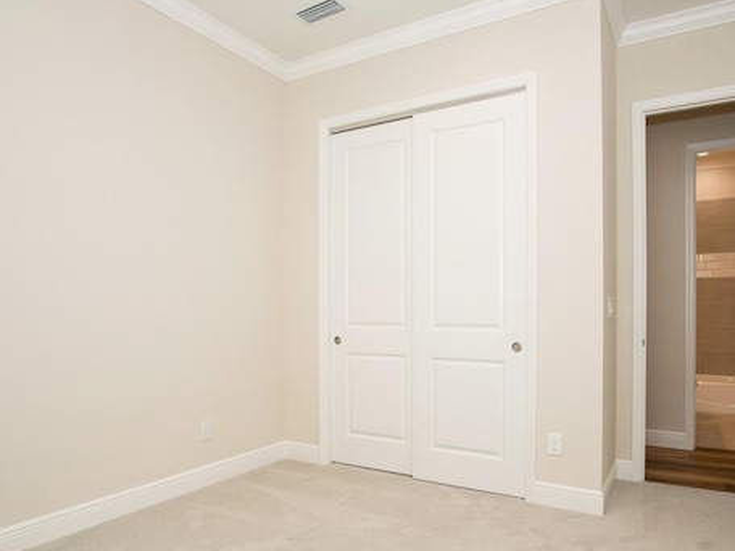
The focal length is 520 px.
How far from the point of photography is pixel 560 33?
291 cm

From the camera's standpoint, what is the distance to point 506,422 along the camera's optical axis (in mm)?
2979

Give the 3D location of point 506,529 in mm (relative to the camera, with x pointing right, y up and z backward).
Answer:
(679, -1234, -2466)

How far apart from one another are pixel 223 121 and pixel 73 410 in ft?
6.35

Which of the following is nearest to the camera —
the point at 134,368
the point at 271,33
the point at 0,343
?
the point at 0,343

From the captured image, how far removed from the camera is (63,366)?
8.24 feet

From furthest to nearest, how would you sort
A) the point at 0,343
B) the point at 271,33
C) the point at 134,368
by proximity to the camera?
1. the point at 271,33
2. the point at 134,368
3. the point at 0,343

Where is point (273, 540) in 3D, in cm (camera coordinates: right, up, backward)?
(-43, -123, -238)

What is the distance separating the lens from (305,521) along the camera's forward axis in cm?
261

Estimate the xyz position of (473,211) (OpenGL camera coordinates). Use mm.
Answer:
(636, 378, -3146)

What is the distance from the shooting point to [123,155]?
284 centimetres

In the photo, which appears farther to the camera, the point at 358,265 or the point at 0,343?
the point at 358,265

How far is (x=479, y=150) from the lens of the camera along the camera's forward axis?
3.14 m

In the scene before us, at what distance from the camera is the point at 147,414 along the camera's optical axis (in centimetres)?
289

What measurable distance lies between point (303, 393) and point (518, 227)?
1.90 metres

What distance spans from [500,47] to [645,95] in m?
1.01

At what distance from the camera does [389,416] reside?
11.3ft

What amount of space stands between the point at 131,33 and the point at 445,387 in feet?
8.73

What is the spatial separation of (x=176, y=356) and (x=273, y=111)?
1895 mm

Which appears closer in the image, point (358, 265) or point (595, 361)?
point (595, 361)

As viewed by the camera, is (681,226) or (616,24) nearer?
(616,24)

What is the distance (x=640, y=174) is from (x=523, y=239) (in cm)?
99

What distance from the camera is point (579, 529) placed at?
2456 mm
